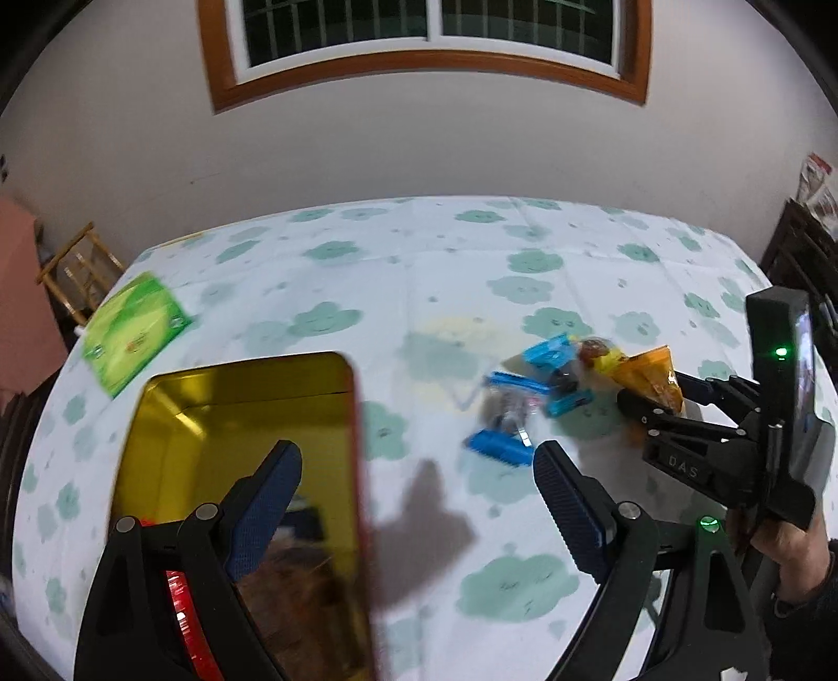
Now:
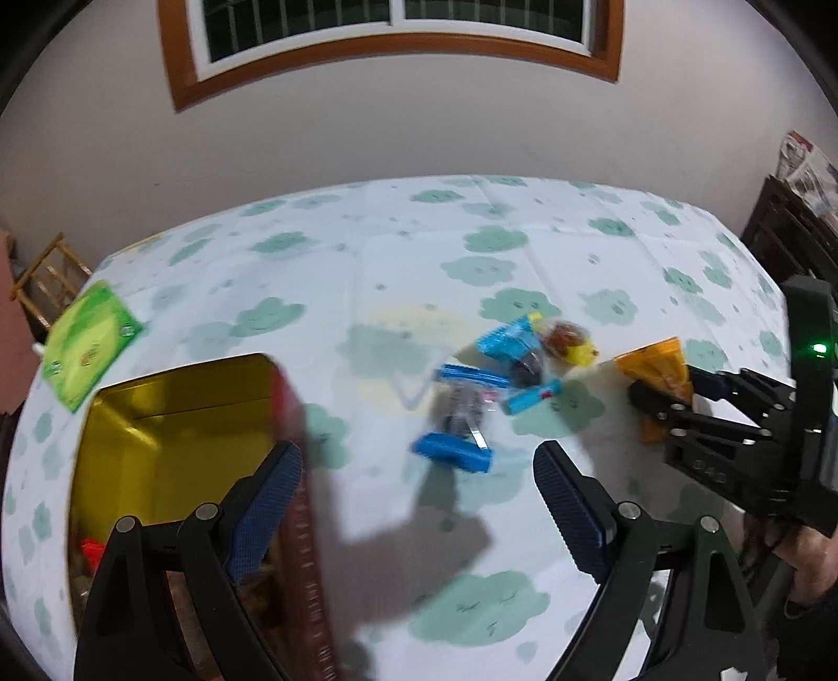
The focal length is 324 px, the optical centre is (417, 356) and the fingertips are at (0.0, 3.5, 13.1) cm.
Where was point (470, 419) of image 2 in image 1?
[518, 419]
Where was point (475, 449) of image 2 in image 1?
[521, 445]
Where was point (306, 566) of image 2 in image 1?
[367, 546]
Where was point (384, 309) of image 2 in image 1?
[437, 319]
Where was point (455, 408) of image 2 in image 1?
[505, 409]
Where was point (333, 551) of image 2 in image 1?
[391, 533]
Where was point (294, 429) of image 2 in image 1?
[361, 422]
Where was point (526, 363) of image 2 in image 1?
[565, 373]
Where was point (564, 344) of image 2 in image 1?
[591, 356]
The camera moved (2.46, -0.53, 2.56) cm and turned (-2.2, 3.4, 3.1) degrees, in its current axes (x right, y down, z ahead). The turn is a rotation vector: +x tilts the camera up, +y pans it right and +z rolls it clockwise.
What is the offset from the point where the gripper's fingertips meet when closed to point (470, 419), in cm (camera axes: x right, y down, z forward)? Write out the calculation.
In image 1: (518, 419)
Lens distortion: too large to triangulate
Estimated depth ≈ 17.4 cm
Right of the camera = (x - centre x) * depth / focal length = (470 - 417) * 17.4 / 324 = 2.8 cm
Down from the camera = (y - centre y) * depth / focal length = (419 - 356) * 17.4 / 324 = 3.4 cm
From the fingertips = (right, down, depth) - fingertips = (2.8, 3.4, 17.4) - (0.0, 3.5, 13.1) = (2.8, -0.1, 4.3) cm
Is that point where the fingertips would close? no
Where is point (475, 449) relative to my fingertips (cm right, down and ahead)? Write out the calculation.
In image 1: (521, 445)
Lens distortion: too large to triangulate
Estimated depth ≈ 16.9 cm
Right of the camera ≈ 3.2 cm
Down from the camera ≈ 5.1 cm
From the fingertips = (right, down, depth) - fingertips = (3.2, 5.1, 16.9) - (0.0, 3.5, 13.1) = (3.2, 1.6, 3.8) cm
Is that point where the fingertips would close? no
